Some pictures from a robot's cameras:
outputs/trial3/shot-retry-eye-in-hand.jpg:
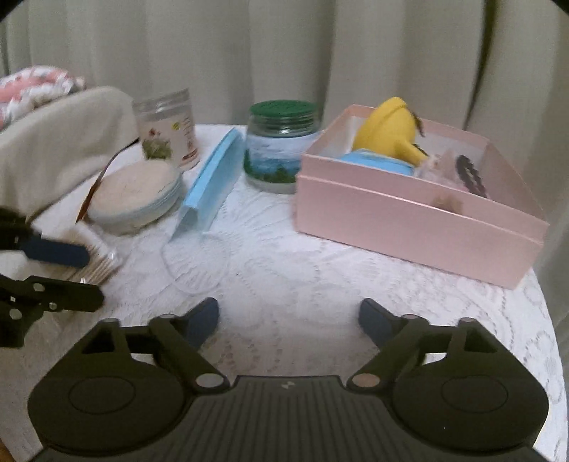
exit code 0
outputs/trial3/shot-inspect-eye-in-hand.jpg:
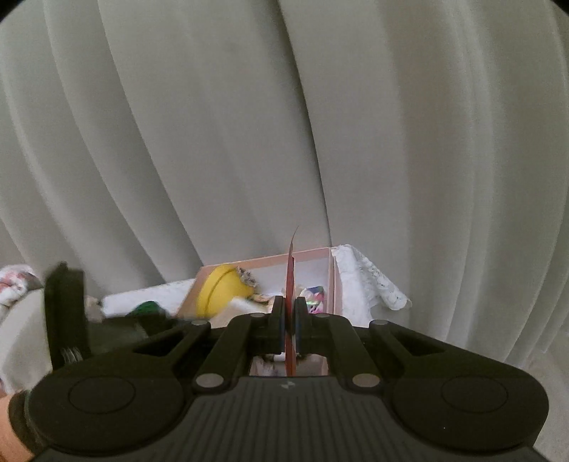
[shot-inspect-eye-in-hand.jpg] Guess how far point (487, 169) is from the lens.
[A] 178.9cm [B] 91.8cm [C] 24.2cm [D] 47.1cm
C
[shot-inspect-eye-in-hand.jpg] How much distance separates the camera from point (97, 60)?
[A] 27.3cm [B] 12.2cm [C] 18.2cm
A
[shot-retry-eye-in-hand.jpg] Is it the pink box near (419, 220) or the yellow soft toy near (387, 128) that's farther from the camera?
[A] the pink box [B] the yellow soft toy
B
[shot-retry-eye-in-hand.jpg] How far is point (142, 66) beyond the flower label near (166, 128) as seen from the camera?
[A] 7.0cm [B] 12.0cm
B
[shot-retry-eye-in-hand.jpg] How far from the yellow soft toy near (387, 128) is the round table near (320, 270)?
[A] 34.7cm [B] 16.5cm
B
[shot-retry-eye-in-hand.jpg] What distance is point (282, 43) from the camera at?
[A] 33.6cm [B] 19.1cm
A
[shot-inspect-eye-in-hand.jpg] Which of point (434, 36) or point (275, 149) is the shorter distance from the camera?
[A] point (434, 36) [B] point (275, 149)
A
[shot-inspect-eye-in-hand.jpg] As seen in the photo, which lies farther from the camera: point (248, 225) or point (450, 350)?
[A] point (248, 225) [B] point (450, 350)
A
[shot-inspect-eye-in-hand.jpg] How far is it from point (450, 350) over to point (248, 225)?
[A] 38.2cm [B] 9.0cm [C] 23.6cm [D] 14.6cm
A
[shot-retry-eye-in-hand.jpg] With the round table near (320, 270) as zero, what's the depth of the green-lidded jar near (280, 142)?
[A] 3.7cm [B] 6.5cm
A
